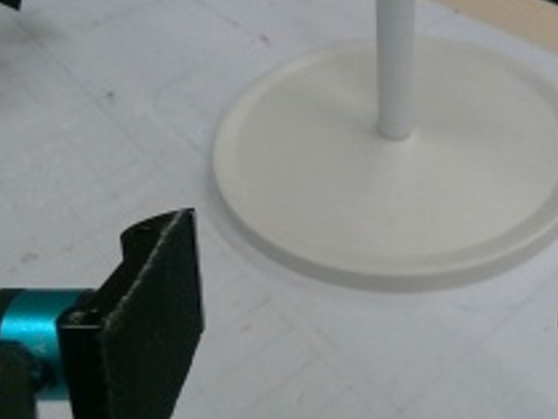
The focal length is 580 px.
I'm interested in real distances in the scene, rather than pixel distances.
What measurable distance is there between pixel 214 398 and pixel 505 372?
0.119 meters

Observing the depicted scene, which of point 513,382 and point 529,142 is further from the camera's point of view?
point 529,142

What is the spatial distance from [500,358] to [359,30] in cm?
28.2

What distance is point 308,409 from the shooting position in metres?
0.229

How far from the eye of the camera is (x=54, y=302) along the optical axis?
0.079 m

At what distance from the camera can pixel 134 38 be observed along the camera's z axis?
1.532ft

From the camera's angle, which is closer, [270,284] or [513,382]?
[513,382]

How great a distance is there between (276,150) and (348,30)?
0.524ft

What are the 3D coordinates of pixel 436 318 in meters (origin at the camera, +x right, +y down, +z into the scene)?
(0.069, 0.048, 0.249)

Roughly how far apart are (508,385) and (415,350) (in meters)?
0.039

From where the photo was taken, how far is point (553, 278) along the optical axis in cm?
25.4

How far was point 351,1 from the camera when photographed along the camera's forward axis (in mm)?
467

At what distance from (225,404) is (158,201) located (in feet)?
0.432

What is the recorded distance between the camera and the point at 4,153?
37.9 centimetres

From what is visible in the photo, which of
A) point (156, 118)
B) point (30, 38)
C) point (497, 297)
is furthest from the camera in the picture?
point (30, 38)

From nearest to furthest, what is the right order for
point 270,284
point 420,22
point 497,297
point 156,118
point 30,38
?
point 497,297 → point 270,284 → point 156,118 → point 420,22 → point 30,38

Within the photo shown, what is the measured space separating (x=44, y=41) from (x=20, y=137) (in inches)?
5.15

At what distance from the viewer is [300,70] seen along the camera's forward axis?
14.87 inches

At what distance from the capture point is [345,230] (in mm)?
272

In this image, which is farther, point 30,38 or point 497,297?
point 30,38

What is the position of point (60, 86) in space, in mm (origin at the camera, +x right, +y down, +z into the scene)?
(-155, -87, 428)

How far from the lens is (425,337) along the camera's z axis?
0.243 m

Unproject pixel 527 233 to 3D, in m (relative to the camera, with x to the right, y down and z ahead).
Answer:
(0.114, 0.011, 0.259)
